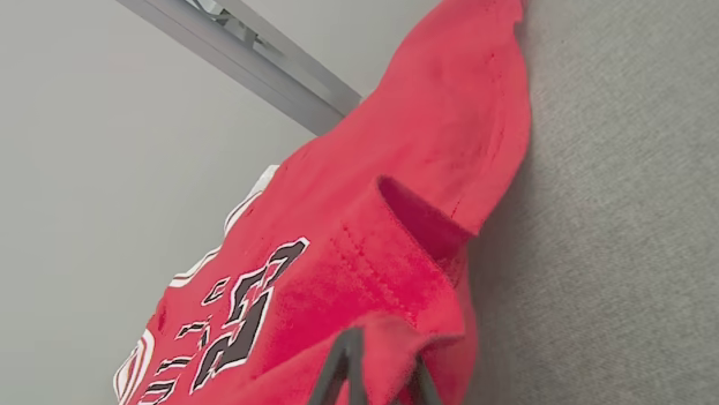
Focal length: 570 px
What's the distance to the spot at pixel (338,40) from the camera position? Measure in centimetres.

62.6 cm

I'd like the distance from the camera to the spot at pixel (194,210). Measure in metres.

0.781 m

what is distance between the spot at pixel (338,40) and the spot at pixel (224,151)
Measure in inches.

8.0 in

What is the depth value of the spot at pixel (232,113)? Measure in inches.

26.8 in

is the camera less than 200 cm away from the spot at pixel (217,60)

Yes

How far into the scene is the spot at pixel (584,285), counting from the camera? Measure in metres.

0.173 m

